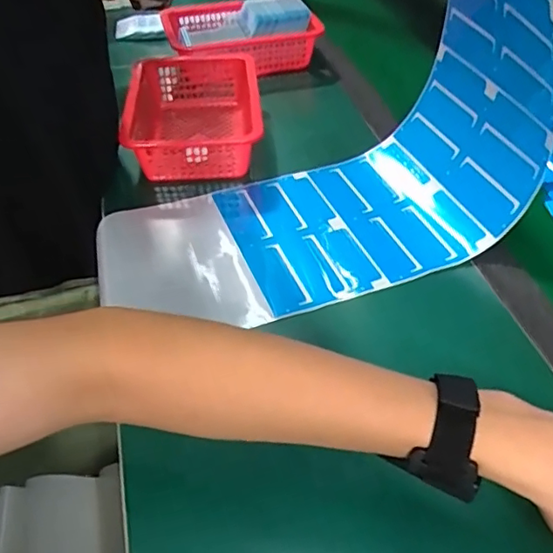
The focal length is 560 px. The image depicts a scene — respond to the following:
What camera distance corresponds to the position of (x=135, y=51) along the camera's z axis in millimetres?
821

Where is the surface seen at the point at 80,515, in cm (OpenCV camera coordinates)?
(-27.1, 33.0, 77.9)

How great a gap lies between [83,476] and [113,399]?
0.598m

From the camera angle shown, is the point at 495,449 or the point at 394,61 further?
the point at 394,61

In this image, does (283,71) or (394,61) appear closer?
(283,71)

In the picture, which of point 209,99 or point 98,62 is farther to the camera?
point 209,99

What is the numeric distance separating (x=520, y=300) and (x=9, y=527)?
72.1 cm

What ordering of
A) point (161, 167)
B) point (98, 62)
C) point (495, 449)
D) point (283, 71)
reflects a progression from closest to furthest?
point (495, 449)
point (98, 62)
point (161, 167)
point (283, 71)

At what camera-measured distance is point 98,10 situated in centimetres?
48.2

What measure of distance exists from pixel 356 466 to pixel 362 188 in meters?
0.331

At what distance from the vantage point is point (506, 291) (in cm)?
50.0

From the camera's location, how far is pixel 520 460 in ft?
0.958

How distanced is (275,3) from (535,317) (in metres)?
0.527

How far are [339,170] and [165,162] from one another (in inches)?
7.61

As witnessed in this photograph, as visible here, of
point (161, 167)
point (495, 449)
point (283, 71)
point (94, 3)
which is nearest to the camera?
point (495, 449)

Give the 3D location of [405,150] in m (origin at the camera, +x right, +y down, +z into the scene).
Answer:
(0.144, -0.141, 0.632)

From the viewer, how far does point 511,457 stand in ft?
0.960

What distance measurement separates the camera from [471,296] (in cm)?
54.2

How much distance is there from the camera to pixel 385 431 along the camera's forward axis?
299 mm

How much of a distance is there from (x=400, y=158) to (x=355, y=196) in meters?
0.077

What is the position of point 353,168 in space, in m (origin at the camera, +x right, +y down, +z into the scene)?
(0.088, -0.122, 0.640)

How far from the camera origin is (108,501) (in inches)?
31.30

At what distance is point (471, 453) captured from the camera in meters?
0.293
